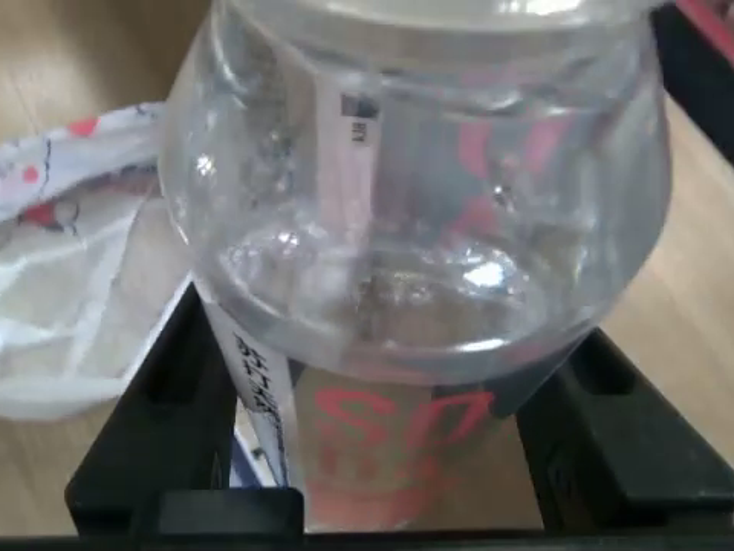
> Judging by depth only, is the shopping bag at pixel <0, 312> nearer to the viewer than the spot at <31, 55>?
Yes
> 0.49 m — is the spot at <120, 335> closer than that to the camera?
Yes
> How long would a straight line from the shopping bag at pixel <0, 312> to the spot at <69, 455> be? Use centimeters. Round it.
Close to 12 cm.
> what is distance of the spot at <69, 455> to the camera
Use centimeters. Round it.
33 cm from the camera.
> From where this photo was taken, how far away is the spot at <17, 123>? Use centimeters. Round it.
The camera is 42 cm from the spot at <17, 123>.
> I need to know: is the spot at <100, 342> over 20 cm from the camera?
Yes
